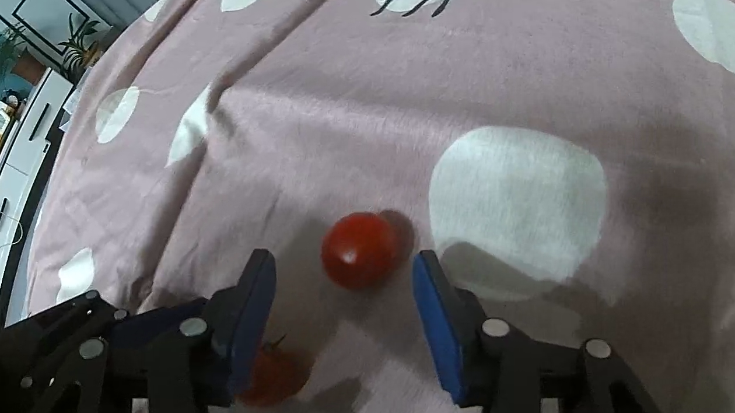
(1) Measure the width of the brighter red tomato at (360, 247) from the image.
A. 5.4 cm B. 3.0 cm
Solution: B. 3.0 cm
